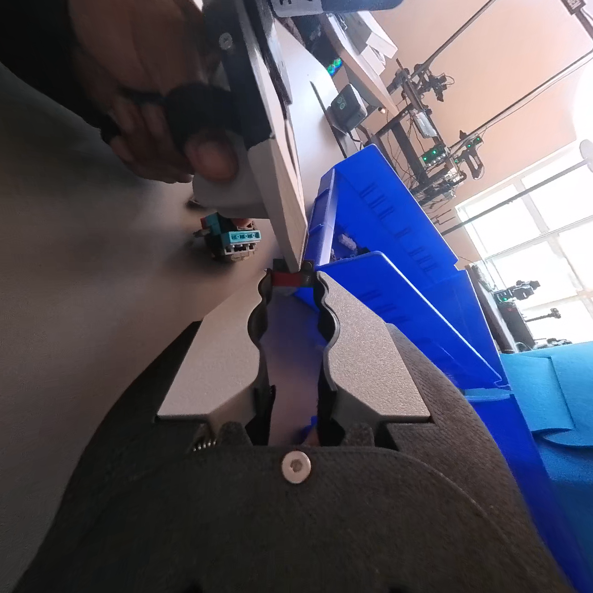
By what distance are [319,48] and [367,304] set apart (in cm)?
142.0

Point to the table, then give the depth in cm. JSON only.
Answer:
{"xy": [80, 288], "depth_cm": 13.8}

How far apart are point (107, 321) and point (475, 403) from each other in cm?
41.9

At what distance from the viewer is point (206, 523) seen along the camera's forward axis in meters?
0.04

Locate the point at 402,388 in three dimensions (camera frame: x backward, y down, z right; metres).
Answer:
(-0.071, 0.026, 0.030)

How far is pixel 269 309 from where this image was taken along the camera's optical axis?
22.8 centimetres

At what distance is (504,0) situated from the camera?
2.67 m

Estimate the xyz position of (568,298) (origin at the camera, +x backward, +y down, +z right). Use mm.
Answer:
(-2861, 23, 3127)

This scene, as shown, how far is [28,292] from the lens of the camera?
12.3cm

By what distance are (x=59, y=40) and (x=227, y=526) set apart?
0.694 feet

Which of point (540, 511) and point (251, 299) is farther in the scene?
point (540, 511)

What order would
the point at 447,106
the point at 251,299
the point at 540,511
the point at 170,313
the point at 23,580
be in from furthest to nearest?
the point at 447,106 > the point at 540,511 > the point at 170,313 > the point at 251,299 > the point at 23,580

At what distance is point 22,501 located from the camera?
9.9cm

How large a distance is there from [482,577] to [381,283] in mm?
181

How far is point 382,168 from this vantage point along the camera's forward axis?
1.077 feet

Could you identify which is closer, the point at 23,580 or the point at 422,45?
the point at 23,580

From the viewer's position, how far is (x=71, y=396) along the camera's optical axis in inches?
4.72

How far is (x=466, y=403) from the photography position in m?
0.07
